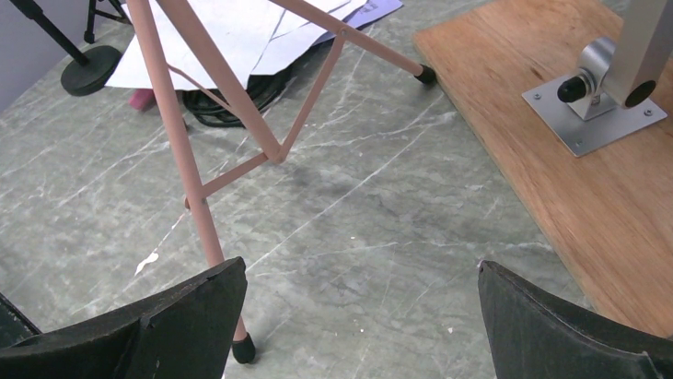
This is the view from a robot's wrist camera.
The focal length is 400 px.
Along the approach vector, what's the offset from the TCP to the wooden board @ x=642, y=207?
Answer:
15.2 cm or so.
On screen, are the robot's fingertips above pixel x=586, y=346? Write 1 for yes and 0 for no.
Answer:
1.
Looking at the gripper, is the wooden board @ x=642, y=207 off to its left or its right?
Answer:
For the wooden board @ x=642, y=207, it's right.
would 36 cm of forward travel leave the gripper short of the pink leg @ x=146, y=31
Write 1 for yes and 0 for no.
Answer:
0
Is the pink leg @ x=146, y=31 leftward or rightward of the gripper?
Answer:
I'm going with left.
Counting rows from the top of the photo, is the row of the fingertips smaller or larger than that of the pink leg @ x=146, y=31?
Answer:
The row number is larger for the fingertips.
